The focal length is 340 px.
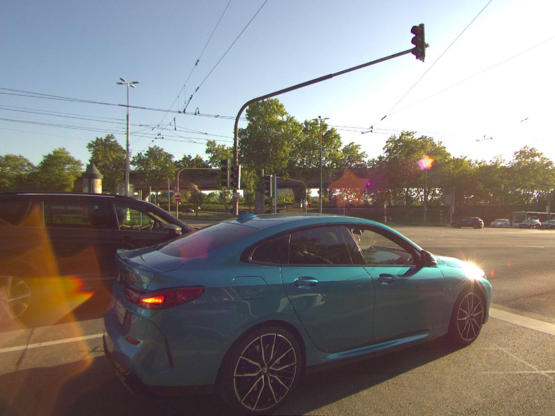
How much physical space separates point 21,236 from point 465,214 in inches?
3225

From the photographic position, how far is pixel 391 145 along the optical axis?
7002cm

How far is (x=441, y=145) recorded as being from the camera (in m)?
77.2

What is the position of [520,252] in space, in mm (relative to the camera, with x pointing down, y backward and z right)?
(1602, -12545, 9158)

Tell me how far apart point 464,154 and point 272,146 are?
1694 inches

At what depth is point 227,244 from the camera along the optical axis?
2.60 m

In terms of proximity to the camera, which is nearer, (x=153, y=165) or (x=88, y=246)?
(x=88, y=246)

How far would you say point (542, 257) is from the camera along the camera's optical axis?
1118 cm

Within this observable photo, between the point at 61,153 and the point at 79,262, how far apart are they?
8357 centimetres

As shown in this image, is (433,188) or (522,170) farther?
(522,170)

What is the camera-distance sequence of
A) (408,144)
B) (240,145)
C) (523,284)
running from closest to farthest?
(523,284), (240,145), (408,144)

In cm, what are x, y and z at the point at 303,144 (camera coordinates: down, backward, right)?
(-955, -5363, 419)

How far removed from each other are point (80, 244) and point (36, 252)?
0.49 meters

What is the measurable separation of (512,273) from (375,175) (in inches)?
2641

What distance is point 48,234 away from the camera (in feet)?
15.2

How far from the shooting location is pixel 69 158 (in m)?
76.9

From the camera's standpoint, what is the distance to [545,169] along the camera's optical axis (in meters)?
76.0

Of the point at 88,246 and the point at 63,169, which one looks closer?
the point at 88,246

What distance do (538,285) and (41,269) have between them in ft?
29.2

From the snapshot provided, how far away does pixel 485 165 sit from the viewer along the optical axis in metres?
68.9

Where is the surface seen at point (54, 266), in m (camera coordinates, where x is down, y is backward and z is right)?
(0.74, -4.58, -2.91)

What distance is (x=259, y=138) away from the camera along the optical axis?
4690 centimetres

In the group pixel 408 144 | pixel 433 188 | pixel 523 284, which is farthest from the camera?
pixel 433 188
